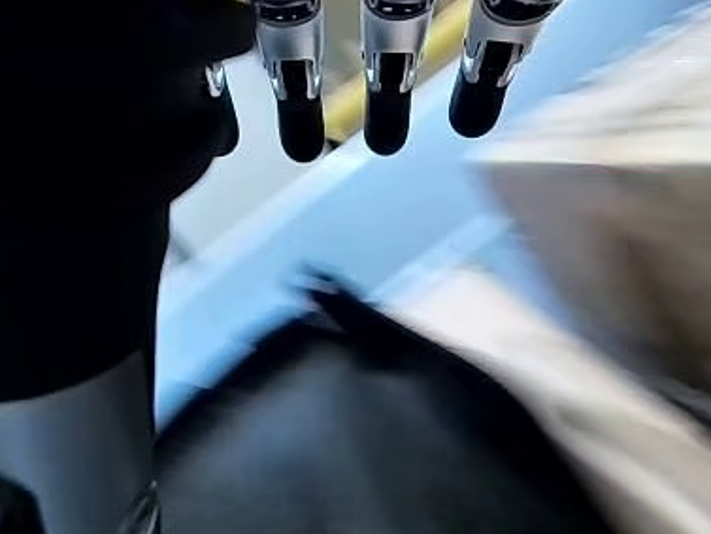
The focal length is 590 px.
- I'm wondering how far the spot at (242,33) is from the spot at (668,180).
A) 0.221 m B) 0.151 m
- B) 0.151 m
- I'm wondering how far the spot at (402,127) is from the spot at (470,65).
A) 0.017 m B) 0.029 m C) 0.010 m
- B) 0.029 m
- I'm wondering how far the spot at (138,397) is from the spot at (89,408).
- 0.008 m
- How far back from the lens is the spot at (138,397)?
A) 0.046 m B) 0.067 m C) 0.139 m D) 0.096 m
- D) 0.096 m
